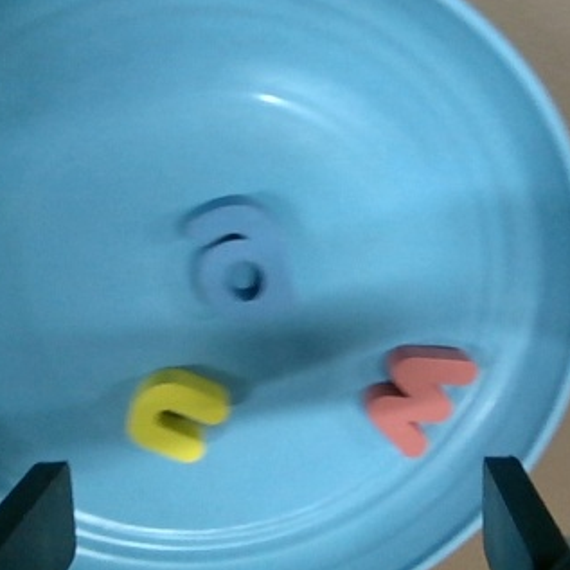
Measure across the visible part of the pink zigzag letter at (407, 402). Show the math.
Real size ~ 3.1 cm
Edge pixels: (386, 435), (444, 347)
Size in pixels = sqrt((444 - 386)**2 + (435 - 347)**2) = 105 px
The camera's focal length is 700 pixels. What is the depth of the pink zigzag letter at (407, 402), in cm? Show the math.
Distance = focal length * real size / size in pixels = 700 * 3.1 / 105 = 20.7 cm
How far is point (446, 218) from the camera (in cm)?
19.2
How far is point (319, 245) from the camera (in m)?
0.19
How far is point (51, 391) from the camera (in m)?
0.19
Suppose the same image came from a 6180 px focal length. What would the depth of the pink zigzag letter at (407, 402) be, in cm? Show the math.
Distance = focal length * real size / size in pixels = 6180 * 3.1 / 105 = 182.5 cm
